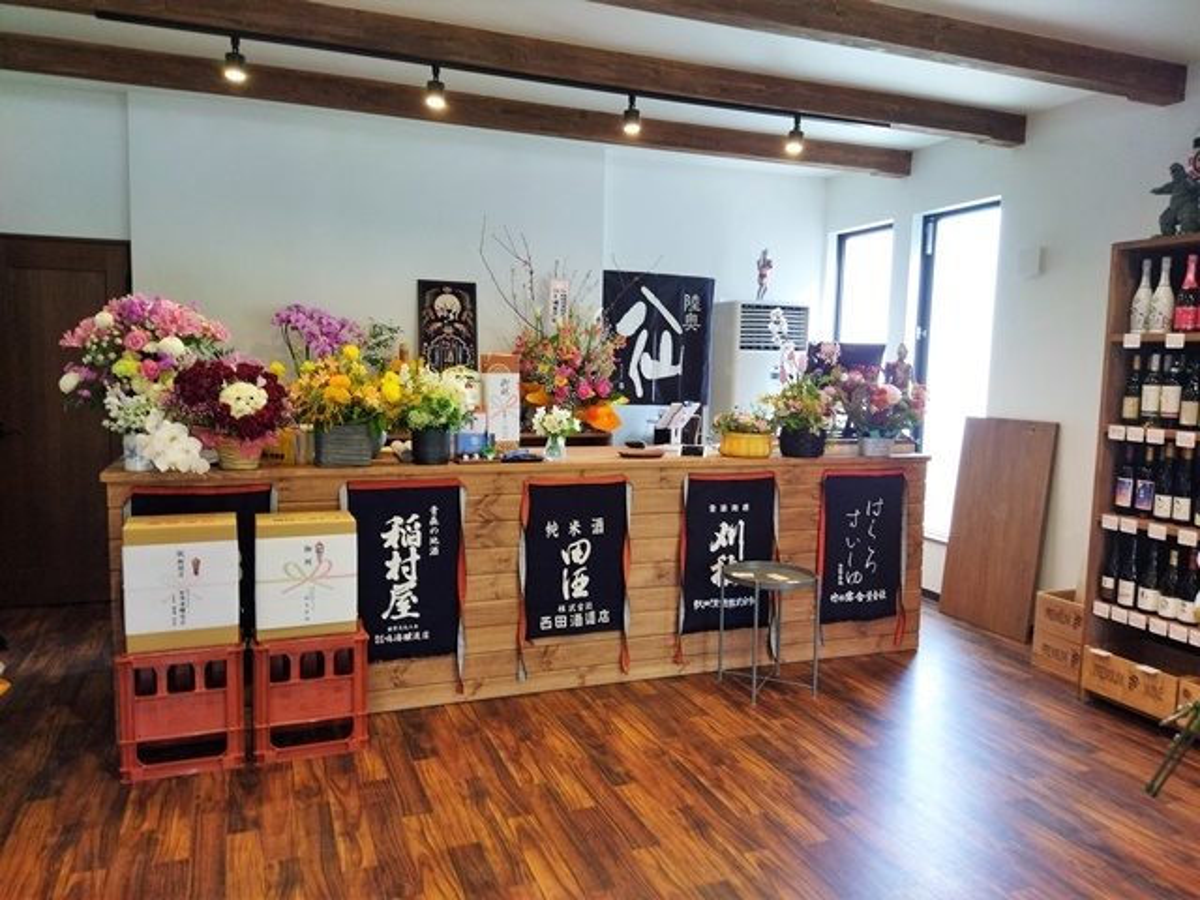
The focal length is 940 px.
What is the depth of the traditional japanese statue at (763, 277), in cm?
681.7
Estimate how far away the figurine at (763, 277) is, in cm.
681.7
